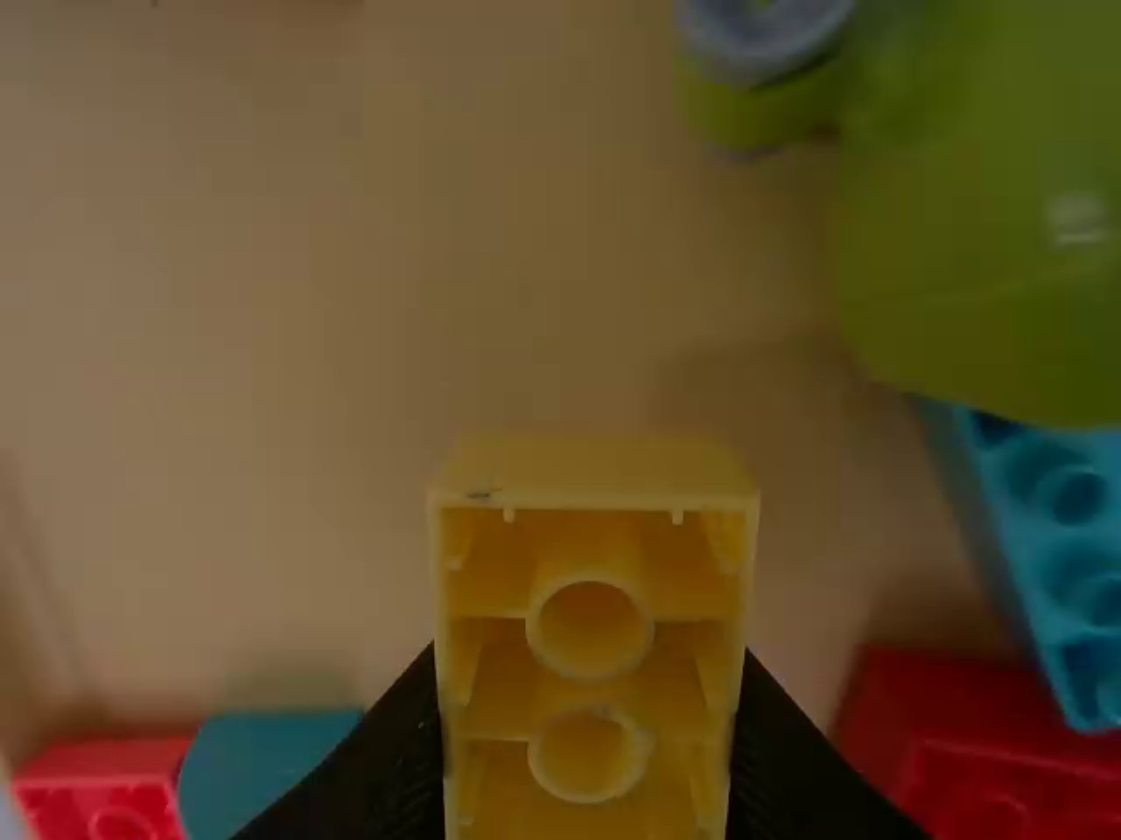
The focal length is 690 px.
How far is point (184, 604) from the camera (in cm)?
12.8
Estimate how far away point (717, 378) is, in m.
0.11
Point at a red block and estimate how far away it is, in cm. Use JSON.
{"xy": [964, 742], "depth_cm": 9.6}
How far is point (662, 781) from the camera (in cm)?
7.8
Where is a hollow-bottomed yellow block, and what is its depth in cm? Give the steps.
Position in the image: (592, 559)
Opposite edges: (437, 639), (745, 639)
Size in pixels = 745 − 437 = 308 px
Physical size ≈ 3.2 cm
Distance from the camera = focal length × physical size / size in pixels = 690 × 3.2 / 308 = 7.2 cm
